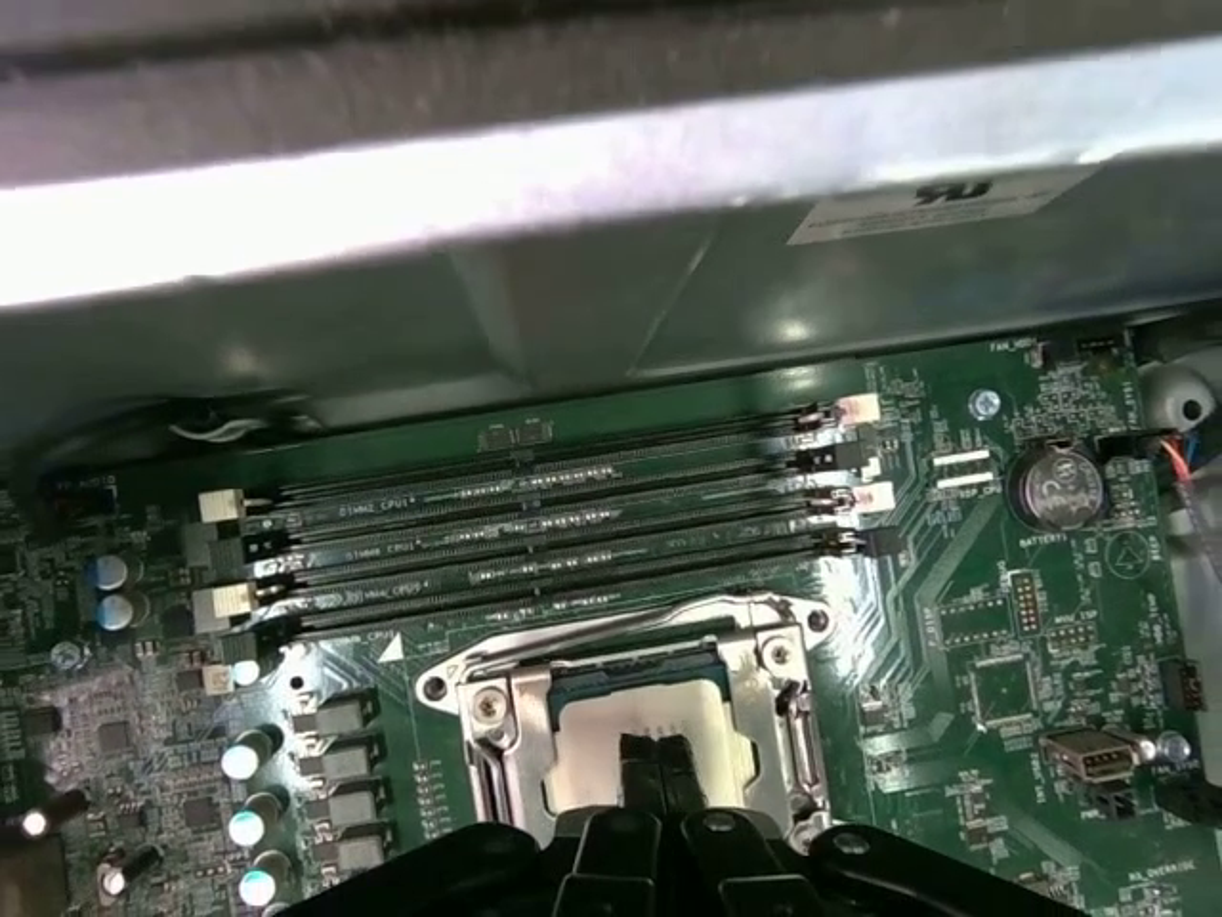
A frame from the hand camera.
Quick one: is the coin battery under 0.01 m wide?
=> no
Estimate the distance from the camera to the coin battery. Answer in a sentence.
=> I'd estimate 0.187 m.
